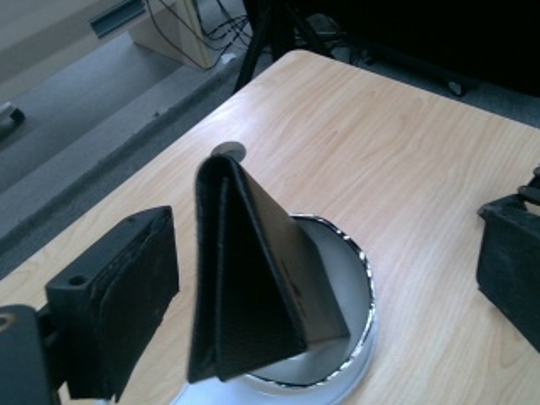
How distant is the surface at (367, 19) from the surface at (356, 39)?
Roughly 0.099 metres
Checking: how far is the surface at (368, 134) from my camera right now?
Roughly 0.477 metres
farther from camera: the surface at (262, 387) than the surface at (2, 88)?
No
What distance separates the surface at (442, 130) from the camera?
Roughly 0.461 metres
From this vantage point, how far off is the surface at (24, 78)?
Roughly 1.186 metres
depth of the surface at (356, 39)
Roughly 1.529 metres
